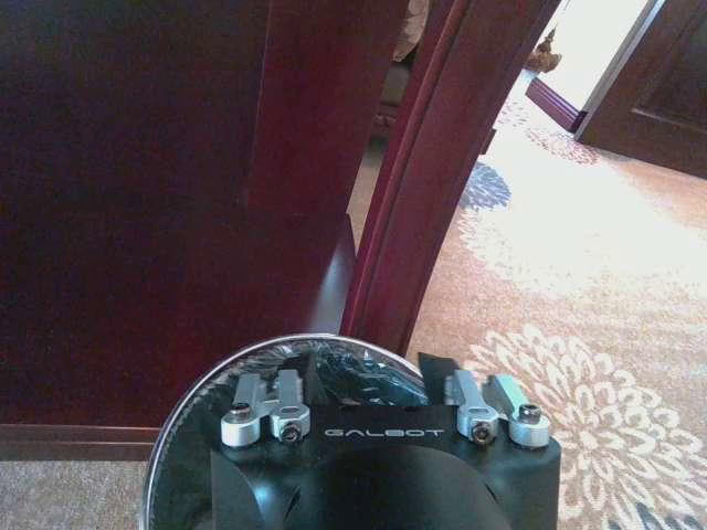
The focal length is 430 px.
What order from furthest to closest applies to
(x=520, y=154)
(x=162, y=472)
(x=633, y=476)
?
(x=520, y=154) > (x=633, y=476) > (x=162, y=472)

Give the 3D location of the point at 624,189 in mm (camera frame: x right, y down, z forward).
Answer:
(966, -273, 1493)

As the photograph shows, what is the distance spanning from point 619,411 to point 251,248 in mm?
667

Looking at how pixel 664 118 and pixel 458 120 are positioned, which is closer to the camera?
pixel 458 120

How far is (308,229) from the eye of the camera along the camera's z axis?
76.7 centimetres

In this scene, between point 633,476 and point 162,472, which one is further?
point 633,476

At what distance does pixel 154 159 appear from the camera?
692 mm

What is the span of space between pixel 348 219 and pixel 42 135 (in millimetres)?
502

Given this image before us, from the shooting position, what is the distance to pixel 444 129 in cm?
32.9

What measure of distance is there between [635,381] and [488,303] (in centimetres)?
29.2

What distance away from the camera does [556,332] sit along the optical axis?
0.830 meters

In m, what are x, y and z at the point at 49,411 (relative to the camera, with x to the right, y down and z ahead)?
(-0.309, 0.149, 0.443)

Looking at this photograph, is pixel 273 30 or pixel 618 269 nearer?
pixel 273 30

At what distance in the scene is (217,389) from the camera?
0.995ft

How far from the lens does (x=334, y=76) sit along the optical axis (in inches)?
24.97

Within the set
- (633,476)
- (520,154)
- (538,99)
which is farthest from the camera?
(538,99)

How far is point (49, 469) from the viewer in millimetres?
458

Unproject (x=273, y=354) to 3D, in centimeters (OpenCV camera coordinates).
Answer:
(-5.7, 6.7, 33.2)

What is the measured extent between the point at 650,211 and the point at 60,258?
1609mm

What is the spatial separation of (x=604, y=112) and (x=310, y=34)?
152.5 centimetres

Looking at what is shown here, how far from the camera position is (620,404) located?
0.727 m

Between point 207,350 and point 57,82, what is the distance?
43.9 centimetres

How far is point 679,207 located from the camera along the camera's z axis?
58.80 inches
